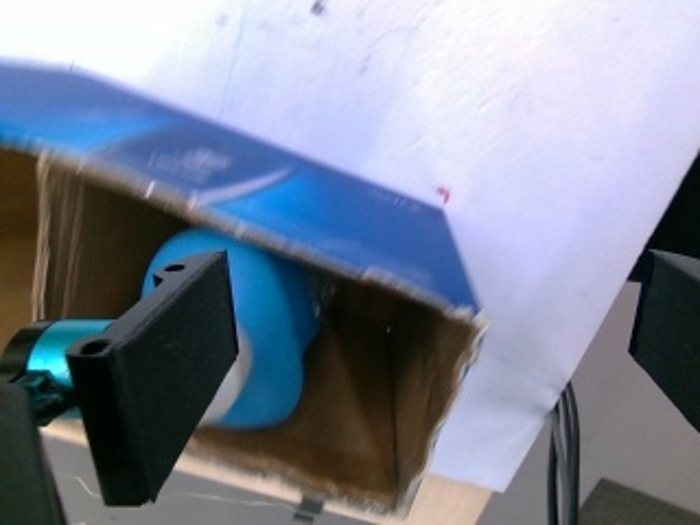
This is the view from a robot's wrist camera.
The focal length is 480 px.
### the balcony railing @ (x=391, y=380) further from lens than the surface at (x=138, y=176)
I can't find the balcony railing in this picture.

